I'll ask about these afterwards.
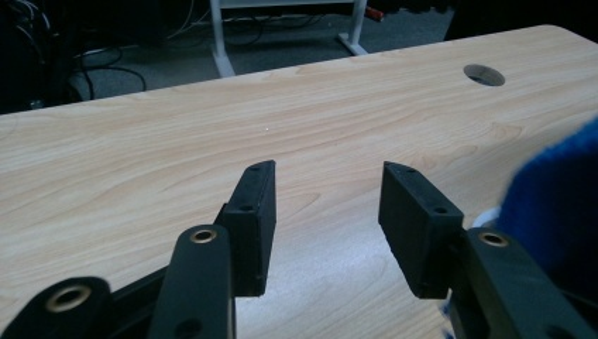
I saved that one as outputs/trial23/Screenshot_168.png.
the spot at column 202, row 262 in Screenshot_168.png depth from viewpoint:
6.0 cm
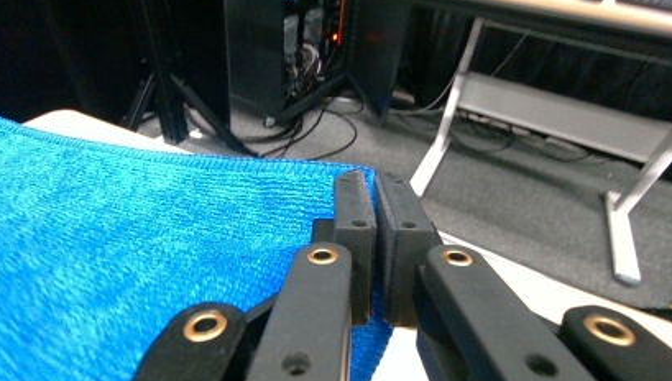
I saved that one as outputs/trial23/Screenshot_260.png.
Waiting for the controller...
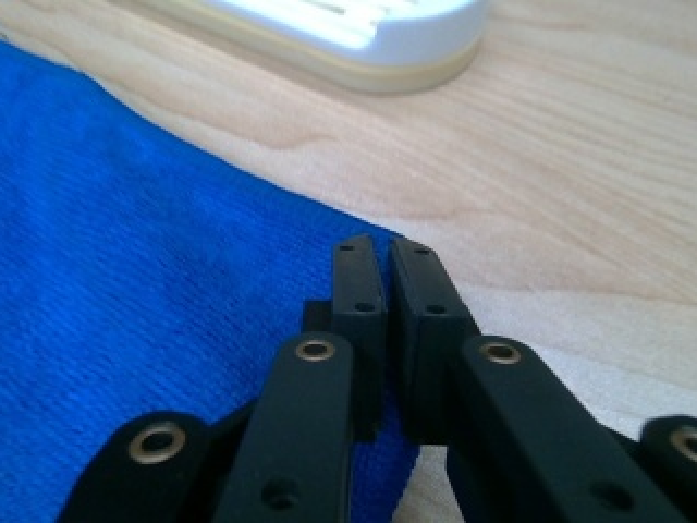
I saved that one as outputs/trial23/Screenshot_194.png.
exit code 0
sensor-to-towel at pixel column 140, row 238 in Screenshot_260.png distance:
17.6 cm
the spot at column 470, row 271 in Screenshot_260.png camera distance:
6.7 cm
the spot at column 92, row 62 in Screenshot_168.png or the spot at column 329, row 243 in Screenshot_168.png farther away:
the spot at column 92, row 62 in Screenshot_168.png
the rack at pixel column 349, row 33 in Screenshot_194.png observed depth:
14.5 cm
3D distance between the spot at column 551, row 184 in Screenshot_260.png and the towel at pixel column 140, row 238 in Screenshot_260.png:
166.6 cm
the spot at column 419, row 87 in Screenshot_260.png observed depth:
183.9 cm
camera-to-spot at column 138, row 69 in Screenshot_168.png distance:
142.7 cm
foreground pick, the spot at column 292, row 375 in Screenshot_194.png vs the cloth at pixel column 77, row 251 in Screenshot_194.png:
the spot at column 292, row 375 in Screenshot_194.png
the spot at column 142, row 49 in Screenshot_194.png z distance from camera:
17.3 cm
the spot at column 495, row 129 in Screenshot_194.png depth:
14.8 cm
